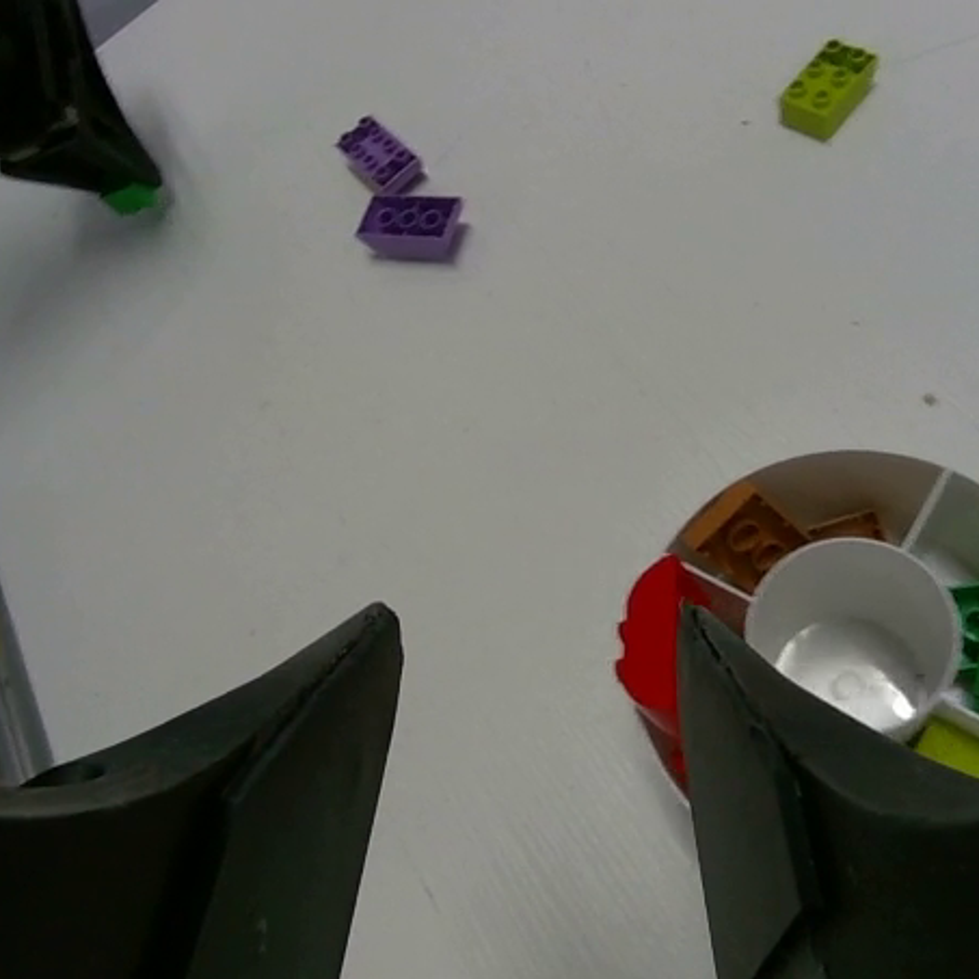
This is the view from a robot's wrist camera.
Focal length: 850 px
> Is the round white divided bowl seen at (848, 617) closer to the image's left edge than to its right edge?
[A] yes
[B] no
[B]
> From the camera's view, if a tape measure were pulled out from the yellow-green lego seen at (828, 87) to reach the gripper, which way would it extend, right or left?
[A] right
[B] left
[B]
